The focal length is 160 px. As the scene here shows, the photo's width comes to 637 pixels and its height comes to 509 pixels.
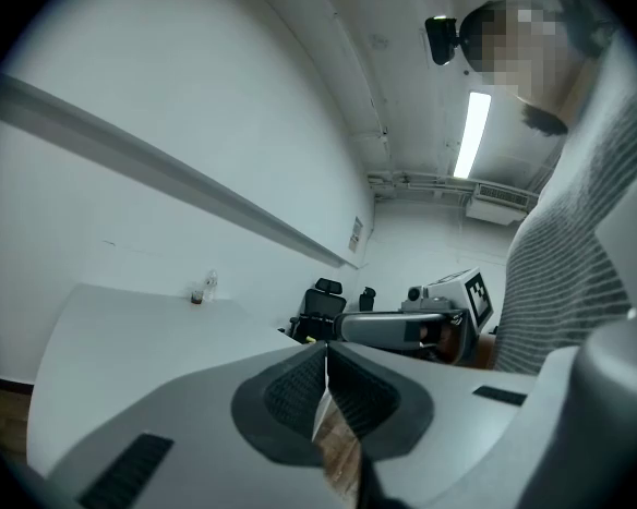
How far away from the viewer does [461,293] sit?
0.448 feet

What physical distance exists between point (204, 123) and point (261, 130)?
391 mm

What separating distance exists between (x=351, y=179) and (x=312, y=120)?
101.7 centimetres

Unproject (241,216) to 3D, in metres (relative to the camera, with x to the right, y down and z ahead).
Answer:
(-0.558, -0.279, 1.125)

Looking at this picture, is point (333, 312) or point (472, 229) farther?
point (472, 229)

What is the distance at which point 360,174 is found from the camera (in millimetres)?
2355

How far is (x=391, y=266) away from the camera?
9.316 ft

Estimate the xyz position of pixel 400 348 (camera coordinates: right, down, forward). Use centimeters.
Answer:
(7.3, 8.4, 12.5)

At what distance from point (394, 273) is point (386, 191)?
1.531m

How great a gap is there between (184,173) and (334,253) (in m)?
1.746

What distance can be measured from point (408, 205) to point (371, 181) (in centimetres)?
91.5

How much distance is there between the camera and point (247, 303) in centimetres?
130.2

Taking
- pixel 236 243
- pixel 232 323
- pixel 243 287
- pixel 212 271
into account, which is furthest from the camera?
pixel 243 287

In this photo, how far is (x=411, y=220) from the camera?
281.1 cm

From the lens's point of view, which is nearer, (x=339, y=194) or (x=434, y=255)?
(x=339, y=194)

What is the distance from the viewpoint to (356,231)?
259.2cm

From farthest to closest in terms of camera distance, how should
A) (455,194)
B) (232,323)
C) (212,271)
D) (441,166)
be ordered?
(455,194), (441,166), (212,271), (232,323)

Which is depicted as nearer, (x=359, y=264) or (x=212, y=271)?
(x=212, y=271)

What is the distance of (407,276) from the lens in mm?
2658

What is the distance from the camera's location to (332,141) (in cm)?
159.5

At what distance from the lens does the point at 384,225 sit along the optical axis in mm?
3060

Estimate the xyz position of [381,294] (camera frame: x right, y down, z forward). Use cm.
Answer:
(113.4, 73.0, 280.8)

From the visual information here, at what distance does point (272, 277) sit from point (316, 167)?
1.138 meters
